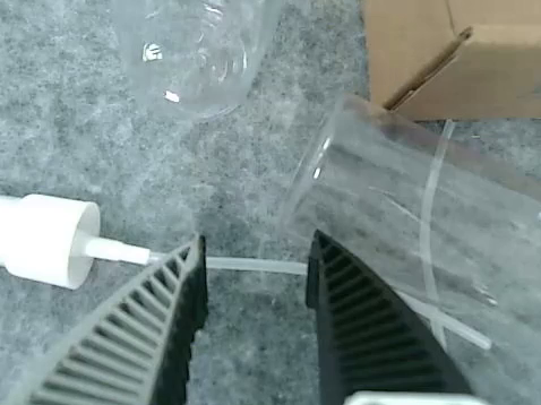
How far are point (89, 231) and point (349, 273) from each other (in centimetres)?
8.1

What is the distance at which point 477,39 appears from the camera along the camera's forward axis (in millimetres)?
122

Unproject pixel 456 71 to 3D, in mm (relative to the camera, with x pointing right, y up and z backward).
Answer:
(50, 35, -139)

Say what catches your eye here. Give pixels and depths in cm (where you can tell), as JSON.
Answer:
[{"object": "cardboard box", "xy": [489, 2]}, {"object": "rounded bottle", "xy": [200, 14], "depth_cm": 17.5}]

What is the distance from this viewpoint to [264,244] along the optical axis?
16.8 cm

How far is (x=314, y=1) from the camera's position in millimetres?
189

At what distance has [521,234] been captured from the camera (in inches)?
6.36

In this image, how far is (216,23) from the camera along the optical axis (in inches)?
6.87

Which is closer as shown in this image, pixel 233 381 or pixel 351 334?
pixel 351 334

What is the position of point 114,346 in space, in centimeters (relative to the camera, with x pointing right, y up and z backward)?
(-2.9, -2.7, -9.6)

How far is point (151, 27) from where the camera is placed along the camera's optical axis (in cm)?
17.4

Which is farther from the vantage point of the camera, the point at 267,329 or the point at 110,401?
the point at 267,329

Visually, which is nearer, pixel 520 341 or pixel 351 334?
pixel 351 334

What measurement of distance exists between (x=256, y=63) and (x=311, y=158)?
40 millimetres

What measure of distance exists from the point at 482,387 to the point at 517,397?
0.038ft

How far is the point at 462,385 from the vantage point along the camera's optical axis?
0.084 meters

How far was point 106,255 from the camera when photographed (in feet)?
0.499
